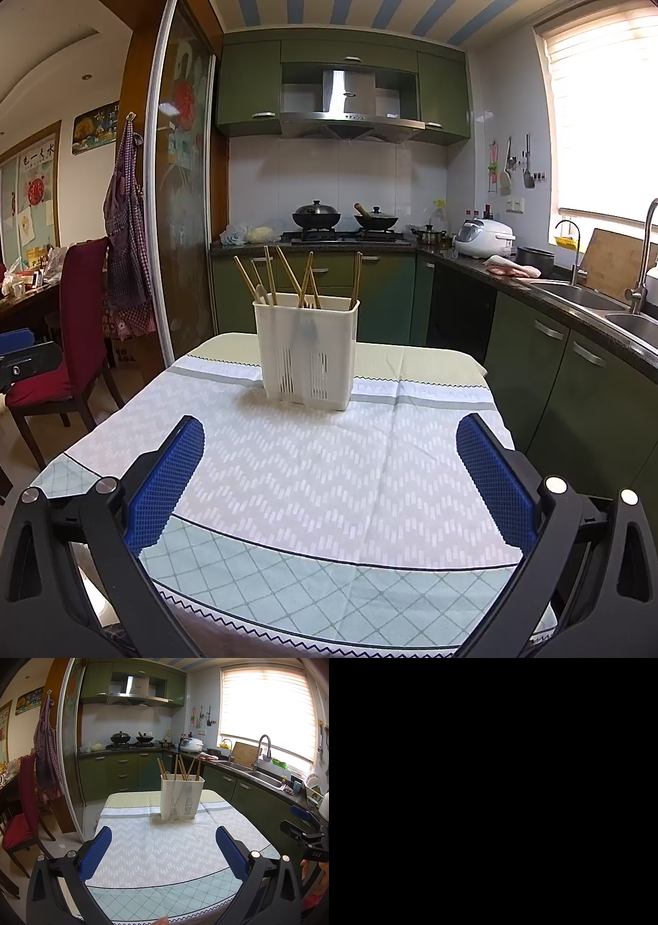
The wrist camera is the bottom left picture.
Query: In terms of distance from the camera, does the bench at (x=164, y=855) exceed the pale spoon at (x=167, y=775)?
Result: no
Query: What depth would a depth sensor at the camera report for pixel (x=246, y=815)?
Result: roughly 88.3 centimetres
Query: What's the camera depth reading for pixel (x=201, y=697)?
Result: roughly 160.1 centimetres
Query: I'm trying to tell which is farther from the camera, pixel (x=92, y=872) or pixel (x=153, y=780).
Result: pixel (x=153, y=780)
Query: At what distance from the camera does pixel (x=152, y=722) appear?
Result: roughly 215.5 centimetres
